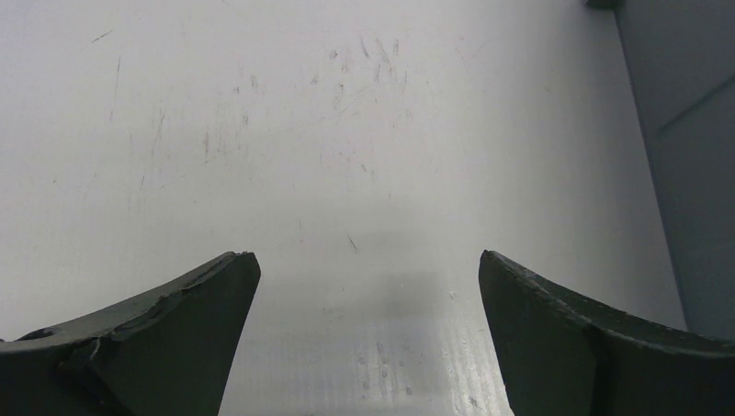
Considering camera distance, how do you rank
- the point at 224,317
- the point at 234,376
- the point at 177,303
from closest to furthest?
the point at 177,303
the point at 224,317
the point at 234,376

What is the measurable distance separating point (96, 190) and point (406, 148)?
17.0cm

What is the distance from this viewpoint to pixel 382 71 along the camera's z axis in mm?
243

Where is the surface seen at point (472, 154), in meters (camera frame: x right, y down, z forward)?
(0.060, -0.030, 0.227)

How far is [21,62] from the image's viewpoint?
0.774 ft

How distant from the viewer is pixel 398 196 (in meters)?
0.217

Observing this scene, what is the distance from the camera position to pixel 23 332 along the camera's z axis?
0.616 ft

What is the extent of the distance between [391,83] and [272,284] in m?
0.136

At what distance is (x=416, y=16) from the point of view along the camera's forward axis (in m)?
0.258

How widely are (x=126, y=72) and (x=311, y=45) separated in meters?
0.112

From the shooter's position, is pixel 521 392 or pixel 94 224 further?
pixel 94 224

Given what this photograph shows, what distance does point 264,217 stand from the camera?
210 millimetres

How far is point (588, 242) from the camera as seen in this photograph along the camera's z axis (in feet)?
0.697

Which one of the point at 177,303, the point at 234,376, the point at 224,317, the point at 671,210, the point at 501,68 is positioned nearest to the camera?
the point at 177,303

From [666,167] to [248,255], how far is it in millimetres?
221

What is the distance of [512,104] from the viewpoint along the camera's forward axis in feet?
0.784

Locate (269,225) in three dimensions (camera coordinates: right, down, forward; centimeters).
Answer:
(-5.1, 0.9, 20.9)

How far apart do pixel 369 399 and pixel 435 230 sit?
0.292ft

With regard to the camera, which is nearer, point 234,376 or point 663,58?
point 234,376

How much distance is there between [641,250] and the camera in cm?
21.2

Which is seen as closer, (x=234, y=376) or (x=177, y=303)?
(x=177, y=303)

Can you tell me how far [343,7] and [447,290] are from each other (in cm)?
18.9

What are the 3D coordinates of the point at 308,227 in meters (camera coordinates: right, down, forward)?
(-0.031, 0.010, 0.209)
